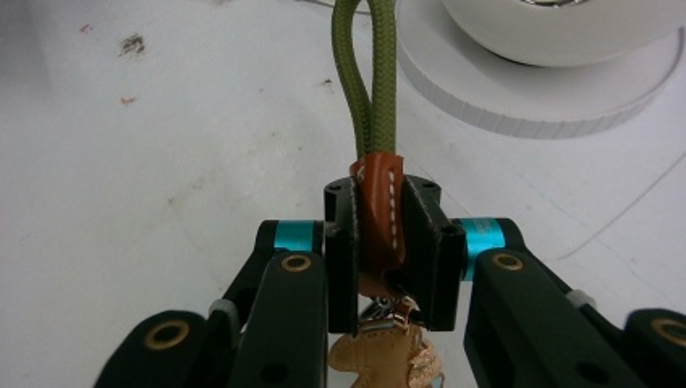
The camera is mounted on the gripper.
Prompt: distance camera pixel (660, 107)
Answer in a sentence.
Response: From the viewpoint of this photo, pixel (660, 107) is 19.6 cm away.

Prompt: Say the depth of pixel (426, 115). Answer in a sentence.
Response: From where the picture was taken, pixel (426, 115) is about 20.7 cm away.

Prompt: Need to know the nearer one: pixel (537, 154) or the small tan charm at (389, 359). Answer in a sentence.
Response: Of pixel (537, 154) and the small tan charm at (389, 359), the one in front from the camera's view is the small tan charm at (389, 359).

